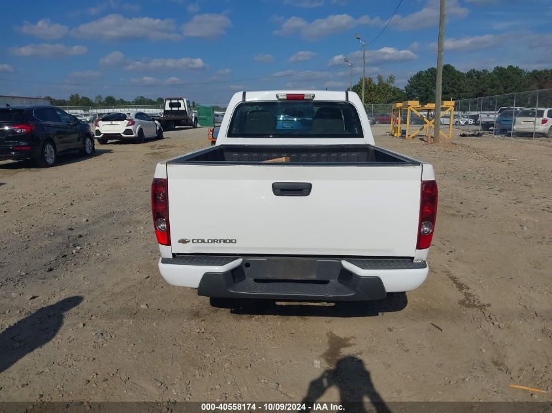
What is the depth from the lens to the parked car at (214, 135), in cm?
652.7
